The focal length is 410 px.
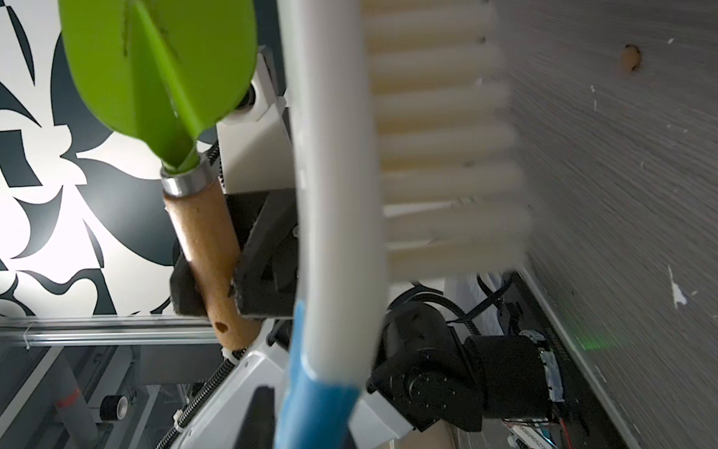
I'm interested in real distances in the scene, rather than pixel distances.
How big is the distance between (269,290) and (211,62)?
93 mm

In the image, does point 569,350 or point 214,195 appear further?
point 569,350

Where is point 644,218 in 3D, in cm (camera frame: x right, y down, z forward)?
(16.3, -0.6, 26.5)

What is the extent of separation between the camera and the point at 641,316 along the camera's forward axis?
0.280 m

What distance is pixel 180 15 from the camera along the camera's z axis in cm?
11.1

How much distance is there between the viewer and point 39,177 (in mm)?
586

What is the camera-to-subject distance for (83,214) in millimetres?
626

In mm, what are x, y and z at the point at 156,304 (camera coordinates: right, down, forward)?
(-380, 138, 731)

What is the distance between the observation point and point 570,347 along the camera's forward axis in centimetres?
36.3

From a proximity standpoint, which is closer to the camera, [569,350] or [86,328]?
[569,350]

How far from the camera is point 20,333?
0.731 meters

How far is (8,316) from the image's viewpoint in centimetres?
72.9

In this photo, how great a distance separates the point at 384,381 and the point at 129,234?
0.512 meters

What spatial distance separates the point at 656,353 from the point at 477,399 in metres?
0.137

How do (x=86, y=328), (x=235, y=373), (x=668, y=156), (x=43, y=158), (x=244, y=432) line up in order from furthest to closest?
(x=86, y=328)
(x=43, y=158)
(x=235, y=373)
(x=668, y=156)
(x=244, y=432)

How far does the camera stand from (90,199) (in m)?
0.612

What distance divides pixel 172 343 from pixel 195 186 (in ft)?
2.628

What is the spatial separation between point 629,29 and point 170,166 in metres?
0.269

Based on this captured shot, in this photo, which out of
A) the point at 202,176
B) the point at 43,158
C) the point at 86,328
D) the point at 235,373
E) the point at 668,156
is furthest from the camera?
the point at 86,328

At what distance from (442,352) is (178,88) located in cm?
32.0

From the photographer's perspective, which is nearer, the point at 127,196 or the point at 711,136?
the point at 711,136

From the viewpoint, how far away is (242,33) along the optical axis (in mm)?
118

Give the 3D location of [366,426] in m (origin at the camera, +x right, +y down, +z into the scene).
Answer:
(0.002, 0.158, 0.372)
